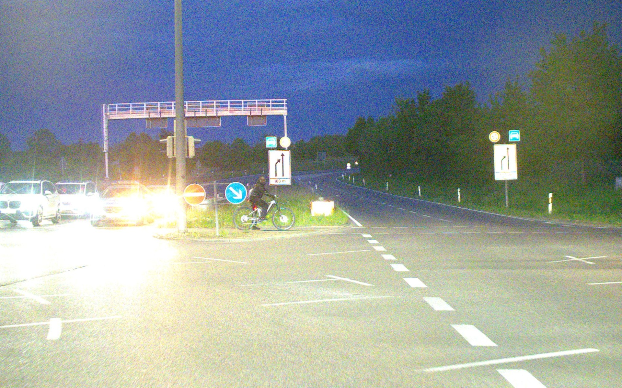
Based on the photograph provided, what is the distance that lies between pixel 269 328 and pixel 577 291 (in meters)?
5.77

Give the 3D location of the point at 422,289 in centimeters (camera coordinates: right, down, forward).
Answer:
(167, 144, 1624)

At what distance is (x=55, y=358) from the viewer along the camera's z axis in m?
9.72

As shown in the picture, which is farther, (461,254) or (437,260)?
(461,254)

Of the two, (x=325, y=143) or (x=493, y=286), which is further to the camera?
(x=325, y=143)

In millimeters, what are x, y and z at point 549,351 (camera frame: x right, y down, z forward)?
(2229, 1491, 10270)

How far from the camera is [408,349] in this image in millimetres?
10401

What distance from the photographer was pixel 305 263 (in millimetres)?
21594

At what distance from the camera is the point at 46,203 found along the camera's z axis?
3968 centimetres

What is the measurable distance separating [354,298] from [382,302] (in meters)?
0.52

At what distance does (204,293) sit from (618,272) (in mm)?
7886

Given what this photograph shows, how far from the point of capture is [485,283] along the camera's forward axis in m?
17.2

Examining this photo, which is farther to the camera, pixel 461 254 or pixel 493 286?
pixel 461 254

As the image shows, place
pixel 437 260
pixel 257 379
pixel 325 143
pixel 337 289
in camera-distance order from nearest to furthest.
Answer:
pixel 257 379, pixel 337 289, pixel 437 260, pixel 325 143

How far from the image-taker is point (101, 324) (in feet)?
40.0

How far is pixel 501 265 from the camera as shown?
20724mm

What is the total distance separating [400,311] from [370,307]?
1.69 ft

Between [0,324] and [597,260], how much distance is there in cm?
1358

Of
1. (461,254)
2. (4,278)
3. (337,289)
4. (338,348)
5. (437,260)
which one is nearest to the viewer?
(338,348)

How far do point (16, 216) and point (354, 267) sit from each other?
883 inches

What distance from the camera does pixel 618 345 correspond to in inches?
423

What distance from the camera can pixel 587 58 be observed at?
59.1 metres

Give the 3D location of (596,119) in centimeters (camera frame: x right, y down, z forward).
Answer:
(1495, -367, 5774)
